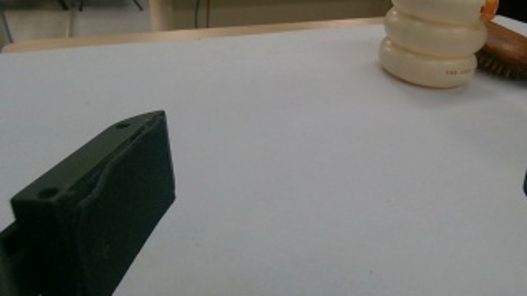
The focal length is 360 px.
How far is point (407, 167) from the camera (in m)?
0.245
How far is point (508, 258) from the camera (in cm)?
18.5
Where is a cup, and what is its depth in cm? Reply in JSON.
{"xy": [438, 30], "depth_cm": 33.4}
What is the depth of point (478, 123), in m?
0.311
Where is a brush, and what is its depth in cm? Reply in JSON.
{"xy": [524, 53], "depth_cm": 39.1}
